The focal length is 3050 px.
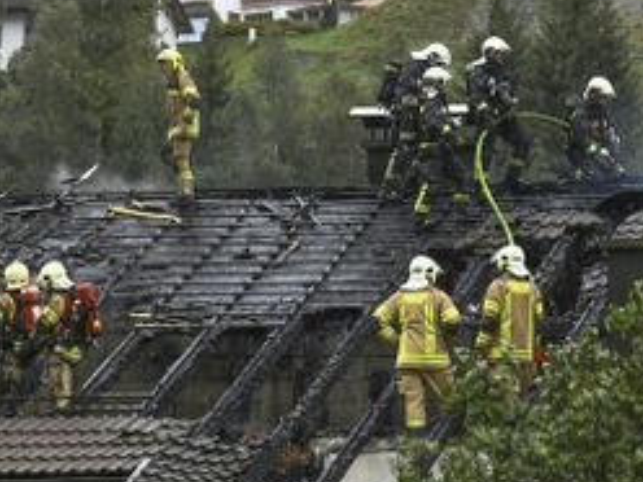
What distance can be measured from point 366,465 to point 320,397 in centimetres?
76

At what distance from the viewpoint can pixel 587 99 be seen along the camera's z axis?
112ft

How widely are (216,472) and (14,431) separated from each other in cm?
221

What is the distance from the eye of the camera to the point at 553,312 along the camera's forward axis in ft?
96.8

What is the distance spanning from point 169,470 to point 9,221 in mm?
9513

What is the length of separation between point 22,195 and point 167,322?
4.90 m

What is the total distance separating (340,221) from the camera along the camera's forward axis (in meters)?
33.0

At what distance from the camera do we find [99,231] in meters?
34.0

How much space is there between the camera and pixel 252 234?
33133 millimetres

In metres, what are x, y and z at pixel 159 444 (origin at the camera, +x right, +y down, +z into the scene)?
(-1.39, 1.75, 26.26)

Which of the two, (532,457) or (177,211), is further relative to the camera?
(177,211)

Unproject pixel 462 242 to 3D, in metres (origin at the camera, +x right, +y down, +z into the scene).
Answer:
(1.43, 0.01, 31.00)

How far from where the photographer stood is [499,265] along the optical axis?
27.4m

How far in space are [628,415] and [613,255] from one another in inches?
294

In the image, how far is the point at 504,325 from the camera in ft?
88.0

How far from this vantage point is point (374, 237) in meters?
32.3

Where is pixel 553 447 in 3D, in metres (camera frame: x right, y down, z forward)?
(1.52, 1.35, 19.94)

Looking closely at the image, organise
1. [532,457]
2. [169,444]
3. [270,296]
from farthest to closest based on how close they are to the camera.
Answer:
[270,296] → [169,444] → [532,457]

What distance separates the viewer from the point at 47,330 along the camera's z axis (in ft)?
95.3

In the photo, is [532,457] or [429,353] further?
[429,353]

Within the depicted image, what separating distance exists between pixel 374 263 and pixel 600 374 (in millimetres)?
11410

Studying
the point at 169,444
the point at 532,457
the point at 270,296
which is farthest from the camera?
the point at 270,296

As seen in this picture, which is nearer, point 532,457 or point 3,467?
point 532,457
